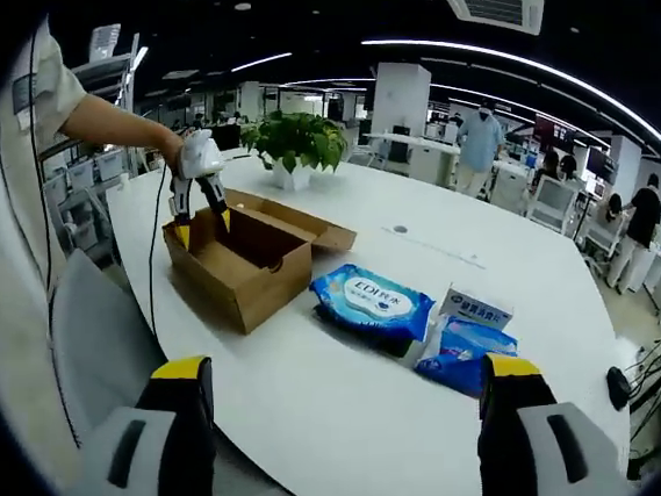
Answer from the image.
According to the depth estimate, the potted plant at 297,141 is 75.1 cm from the camera.
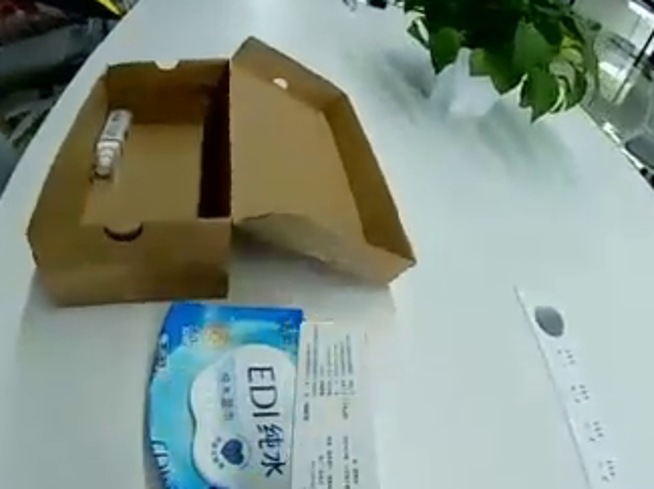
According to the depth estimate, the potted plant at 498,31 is 54.3 cm from the camera.
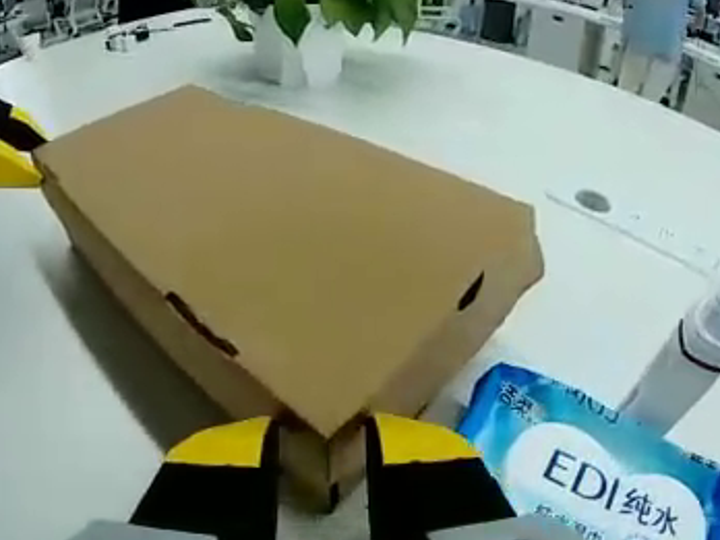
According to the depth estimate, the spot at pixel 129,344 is 23.5 cm from the camera.
